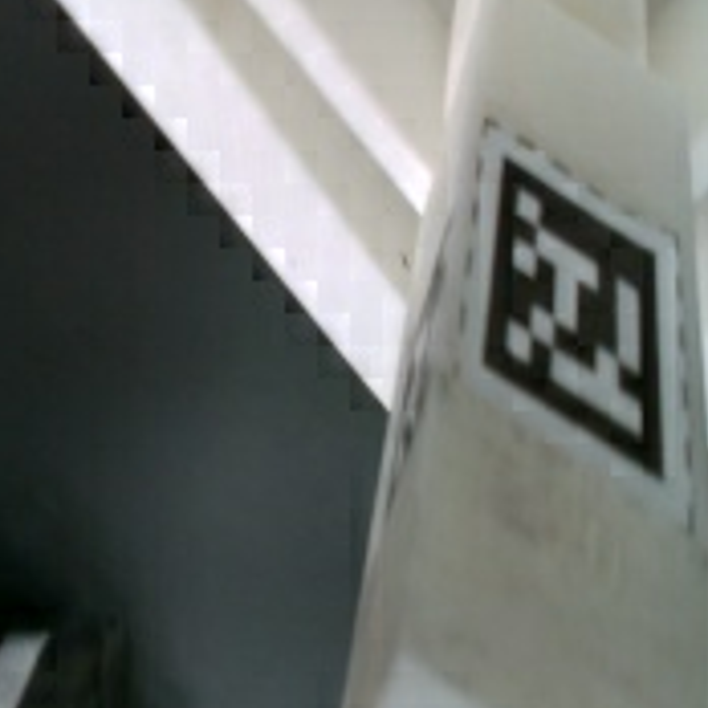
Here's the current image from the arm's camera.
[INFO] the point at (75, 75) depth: 17.4 cm
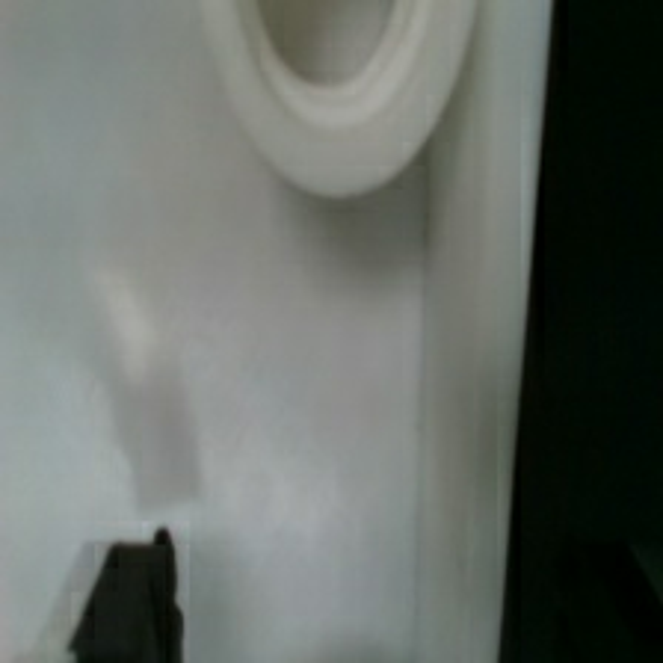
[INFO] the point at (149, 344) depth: 9.1 cm
